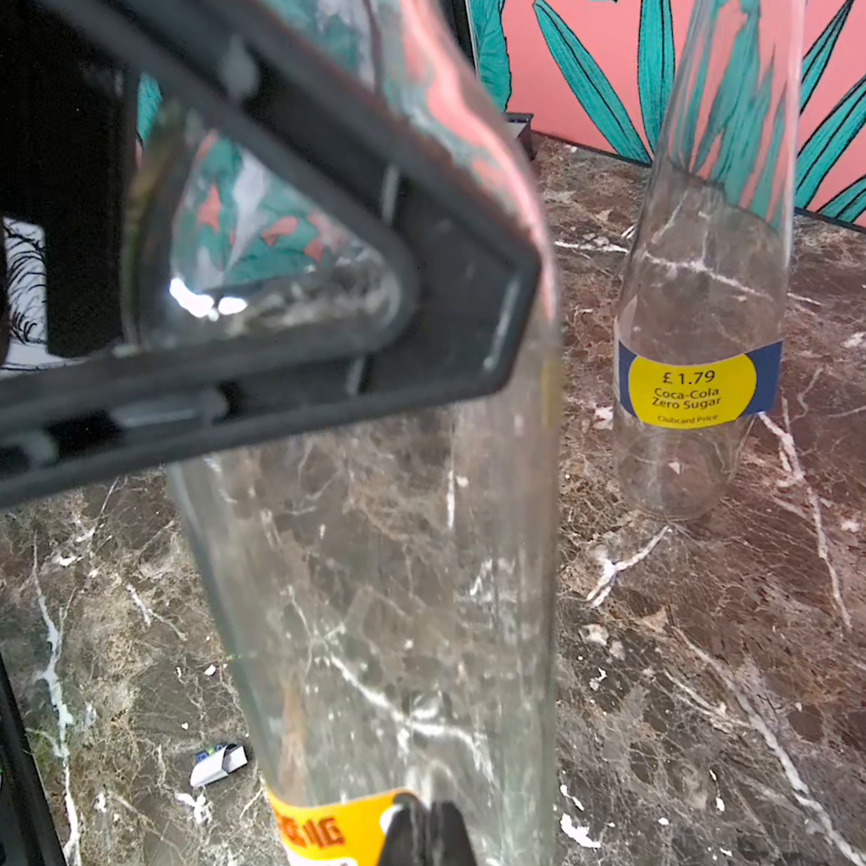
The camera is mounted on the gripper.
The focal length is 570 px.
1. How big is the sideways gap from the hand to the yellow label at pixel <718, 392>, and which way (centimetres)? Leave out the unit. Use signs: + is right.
+13.9
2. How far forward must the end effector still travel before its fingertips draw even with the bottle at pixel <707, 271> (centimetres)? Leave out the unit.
18.8
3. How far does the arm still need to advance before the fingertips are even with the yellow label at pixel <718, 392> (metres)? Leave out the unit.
0.201
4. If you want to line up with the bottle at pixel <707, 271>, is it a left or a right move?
right
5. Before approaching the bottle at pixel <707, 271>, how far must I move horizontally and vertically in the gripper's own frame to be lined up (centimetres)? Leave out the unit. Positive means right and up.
(+11.6, +6.3)
